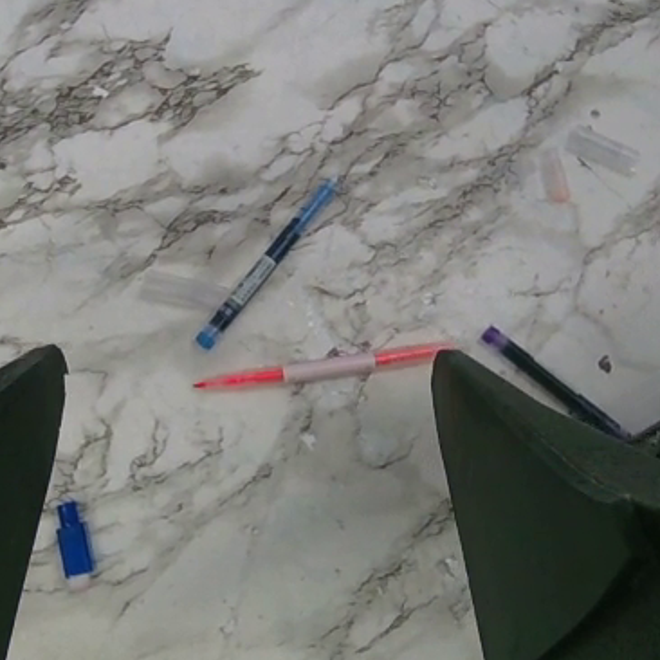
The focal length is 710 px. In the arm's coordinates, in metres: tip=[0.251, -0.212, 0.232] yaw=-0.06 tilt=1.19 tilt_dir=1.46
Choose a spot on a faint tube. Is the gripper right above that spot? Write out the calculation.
Faint tube: pixel (181, 289)
Spot straight below the gripper: (211, 444)
Error right in the picture ≈ -0.019 m
Error up in the picture ≈ 0.077 m
Picture right, in the arm's axes = (cos(yaw), sin(yaw)) = (cos(-0.06), sin(-0.06)) = (0.998, -0.060)
Picture up, in the arm's axes = (-sin(yaw), cos(yaw)) = (0.060, 0.998)
Move = error right · picture right + error up · picture up = -0.019 · (0.998, -0.060) + 0.077 · (0.060, 0.998) = (-0.014, 0.078) m
Target = tip + move = (0.251, -0.212) + (-0.014, 0.078) = (0.237, -0.134) m
Distance to move = √((-0.014)² + 0.078²) = 0.079 m
Lined up (within 0.02 m)? 0.079 ≥ 0.02, so no
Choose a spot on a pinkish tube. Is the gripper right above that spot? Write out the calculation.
Pinkish tube: pixel (556, 177)
Spot straight below the gripper: (211, 444)
Error right in the picture ≈ 0.199 m
Error up in the picture ≈ 0.155 m
Picture right, in the arm's axes = (cos(yaw), sin(yaw)) = (cos(-0.06), sin(-0.06)) = (0.998, -0.060)
Picture up, in the arm's axes = (-sin(yaw), cos(yaw)) = (0.060, 0.998)
Move = error right · picture right + error up · picture up = 0.199 · (0.998, -0.060) + 0.155 · (0.060, 0.998) = (0.208, 0.143) m
Target = tip + move = (0.251, -0.212) + (0.208, 0.143) = (0.459, -0.069) m
Distance to move = √(0.208² + 0.143²) = 0.252 m
Lined up (within 0.02 m)? 0.252 ≥ 0.02, so no
